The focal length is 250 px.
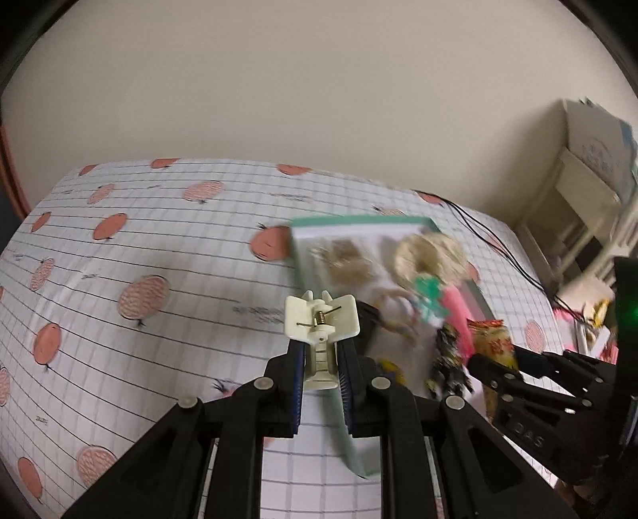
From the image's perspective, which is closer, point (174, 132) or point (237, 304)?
point (237, 304)

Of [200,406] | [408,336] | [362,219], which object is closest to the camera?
[200,406]

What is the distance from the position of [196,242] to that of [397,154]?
0.44 m

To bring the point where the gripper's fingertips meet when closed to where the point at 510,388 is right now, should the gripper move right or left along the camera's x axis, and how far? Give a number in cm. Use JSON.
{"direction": "right", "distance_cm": 11.8}

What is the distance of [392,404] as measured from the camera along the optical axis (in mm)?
67

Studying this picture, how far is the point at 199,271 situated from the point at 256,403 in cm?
24.2

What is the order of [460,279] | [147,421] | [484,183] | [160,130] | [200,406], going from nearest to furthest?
[200,406] → [147,421] → [460,279] → [160,130] → [484,183]

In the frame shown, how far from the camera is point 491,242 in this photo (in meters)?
0.42

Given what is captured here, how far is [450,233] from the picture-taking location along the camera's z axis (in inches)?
16.01

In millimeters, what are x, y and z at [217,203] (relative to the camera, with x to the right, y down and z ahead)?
(-159, -112, 352)

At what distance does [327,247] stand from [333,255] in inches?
0.49

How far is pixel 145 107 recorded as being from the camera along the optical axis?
1.219 ft

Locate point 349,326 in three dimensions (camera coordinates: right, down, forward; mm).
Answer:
(14, 23, 110)

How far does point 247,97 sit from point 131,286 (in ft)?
1.36

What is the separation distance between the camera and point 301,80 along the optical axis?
1.196 ft

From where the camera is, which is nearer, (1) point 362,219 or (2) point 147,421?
(2) point 147,421

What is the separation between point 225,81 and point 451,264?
0.53 metres

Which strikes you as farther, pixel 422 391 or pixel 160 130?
pixel 160 130

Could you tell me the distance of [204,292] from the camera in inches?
10.05

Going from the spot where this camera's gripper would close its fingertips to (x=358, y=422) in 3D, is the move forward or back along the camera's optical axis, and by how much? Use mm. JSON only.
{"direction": "back", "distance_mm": 64}

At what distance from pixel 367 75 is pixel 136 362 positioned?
56.9 cm

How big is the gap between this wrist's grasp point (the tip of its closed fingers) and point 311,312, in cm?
2.3

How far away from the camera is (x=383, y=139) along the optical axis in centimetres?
45.0

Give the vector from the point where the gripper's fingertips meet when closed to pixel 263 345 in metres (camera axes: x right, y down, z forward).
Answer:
(-0.053, 0.035, 0.100)

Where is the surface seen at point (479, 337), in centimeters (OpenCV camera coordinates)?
(12.8, 4.9, 15.9)

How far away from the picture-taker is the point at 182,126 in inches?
16.65

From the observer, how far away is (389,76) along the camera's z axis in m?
0.34
